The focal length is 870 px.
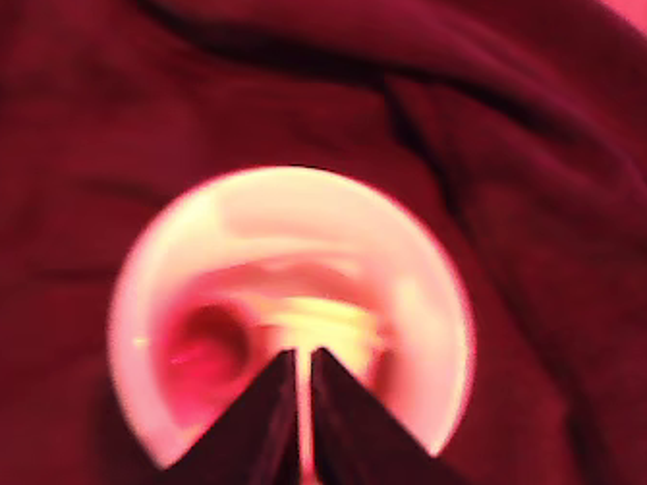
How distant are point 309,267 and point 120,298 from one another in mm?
58

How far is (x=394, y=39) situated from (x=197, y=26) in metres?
0.066

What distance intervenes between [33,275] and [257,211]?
0.084 metres

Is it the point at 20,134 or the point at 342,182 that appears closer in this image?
the point at 342,182

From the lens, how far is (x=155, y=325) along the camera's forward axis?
20.7 cm

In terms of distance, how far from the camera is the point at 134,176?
0.273 m

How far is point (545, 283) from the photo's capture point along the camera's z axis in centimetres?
29.6

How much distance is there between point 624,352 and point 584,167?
0.061 m

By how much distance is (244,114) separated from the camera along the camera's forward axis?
291 mm

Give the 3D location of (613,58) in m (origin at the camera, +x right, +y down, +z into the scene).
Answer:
(0.106, -0.067, 0.324)

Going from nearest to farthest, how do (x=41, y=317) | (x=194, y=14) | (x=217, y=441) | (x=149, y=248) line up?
(x=217, y=441) < (x=149, y=248) < (x=41, y=317) < (x=194, y=14)

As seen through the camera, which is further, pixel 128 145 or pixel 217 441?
pixel 128 145

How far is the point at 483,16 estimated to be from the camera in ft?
1.044

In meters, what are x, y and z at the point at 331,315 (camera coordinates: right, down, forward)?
(0.002, 0.020, 0.243)

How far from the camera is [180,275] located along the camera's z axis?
0.216 m

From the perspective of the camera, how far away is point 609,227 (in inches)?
11.55

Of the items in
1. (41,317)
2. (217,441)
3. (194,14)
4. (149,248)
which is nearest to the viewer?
(217,441)

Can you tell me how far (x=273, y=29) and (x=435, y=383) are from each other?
0.134 meters

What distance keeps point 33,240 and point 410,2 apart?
0.149m

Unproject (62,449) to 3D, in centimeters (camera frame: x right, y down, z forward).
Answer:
(-7.7, 6.1, 25.7)

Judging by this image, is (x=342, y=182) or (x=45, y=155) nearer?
(x=342, y=182)

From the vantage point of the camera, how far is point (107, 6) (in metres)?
0.285

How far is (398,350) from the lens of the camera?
0.234m
